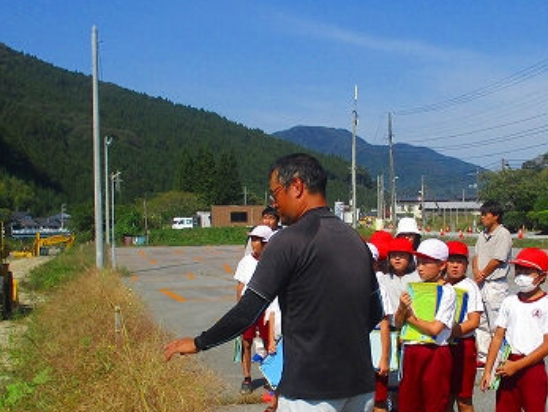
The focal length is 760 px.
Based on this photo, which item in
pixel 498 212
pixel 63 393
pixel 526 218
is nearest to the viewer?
pixel 63 393

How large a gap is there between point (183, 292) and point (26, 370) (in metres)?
12.4

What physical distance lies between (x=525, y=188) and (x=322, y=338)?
2986 inches

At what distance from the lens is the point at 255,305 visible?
321 cm

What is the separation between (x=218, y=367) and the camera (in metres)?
9.48

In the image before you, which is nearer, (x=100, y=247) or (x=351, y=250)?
(x=351, y=250)

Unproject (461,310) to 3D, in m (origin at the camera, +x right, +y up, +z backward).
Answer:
(1.30, -0.72, -5.15)

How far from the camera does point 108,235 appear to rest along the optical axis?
55.6 meters

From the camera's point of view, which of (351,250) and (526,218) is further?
(526,218)

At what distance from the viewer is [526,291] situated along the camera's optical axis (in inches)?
185

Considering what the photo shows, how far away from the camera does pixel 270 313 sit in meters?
6.35

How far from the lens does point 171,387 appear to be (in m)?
5.61

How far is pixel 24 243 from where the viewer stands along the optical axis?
222 feet

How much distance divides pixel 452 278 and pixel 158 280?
870 inches

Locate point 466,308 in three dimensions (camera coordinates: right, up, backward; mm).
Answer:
(1335, -711, -5147)

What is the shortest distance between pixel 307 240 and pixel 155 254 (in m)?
47.9

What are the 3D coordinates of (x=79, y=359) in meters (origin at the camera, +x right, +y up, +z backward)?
(-1.93, -1.54, -7.73)

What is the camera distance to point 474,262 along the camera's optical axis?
8.52 m

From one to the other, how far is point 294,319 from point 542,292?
230 centimetres

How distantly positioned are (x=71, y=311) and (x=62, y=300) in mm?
3517

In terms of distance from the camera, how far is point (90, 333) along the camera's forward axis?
30.5 feet

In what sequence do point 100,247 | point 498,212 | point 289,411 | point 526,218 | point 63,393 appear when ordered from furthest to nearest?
1. point 526,218
2. point 100,247
3. point 498,212
4. point 63,393
5. point 289,411
